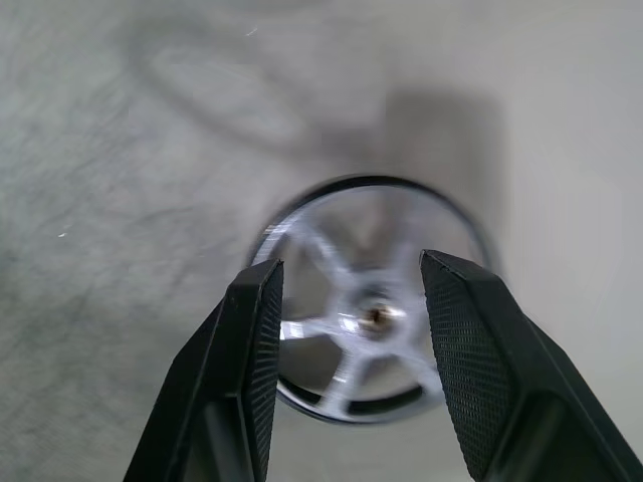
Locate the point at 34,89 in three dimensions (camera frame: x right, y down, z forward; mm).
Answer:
(-91, -49, 126)

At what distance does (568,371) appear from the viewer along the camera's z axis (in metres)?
0.062

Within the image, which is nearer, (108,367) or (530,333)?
(530,333)

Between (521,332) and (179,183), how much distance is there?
11.1cm

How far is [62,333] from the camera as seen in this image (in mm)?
124

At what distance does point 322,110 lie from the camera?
0.143 m

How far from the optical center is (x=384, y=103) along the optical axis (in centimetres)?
14.8

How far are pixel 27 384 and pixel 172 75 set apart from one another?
0.109 meters

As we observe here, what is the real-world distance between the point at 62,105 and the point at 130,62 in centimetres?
2.6

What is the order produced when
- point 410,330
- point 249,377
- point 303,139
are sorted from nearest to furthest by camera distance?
point 249,377 → point 410,330 → point 303,139

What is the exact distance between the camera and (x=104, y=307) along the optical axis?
0.127m

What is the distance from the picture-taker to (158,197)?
0.433ft

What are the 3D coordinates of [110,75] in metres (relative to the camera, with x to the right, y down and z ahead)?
(-0.069, -0.055, 0.131)

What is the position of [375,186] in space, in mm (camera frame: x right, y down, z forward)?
(20, -19, 139)

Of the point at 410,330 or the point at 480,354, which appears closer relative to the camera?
the point at 480,354

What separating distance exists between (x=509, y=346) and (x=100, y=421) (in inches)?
4.88

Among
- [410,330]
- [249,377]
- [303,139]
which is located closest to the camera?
[249,377]

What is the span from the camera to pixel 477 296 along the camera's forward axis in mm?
73

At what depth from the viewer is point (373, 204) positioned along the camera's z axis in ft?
0.451

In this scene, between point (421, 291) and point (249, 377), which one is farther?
point (421, 291)

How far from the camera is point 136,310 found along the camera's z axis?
129 millimetres

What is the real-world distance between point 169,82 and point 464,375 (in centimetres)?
12.6

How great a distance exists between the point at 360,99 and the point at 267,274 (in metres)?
0.089
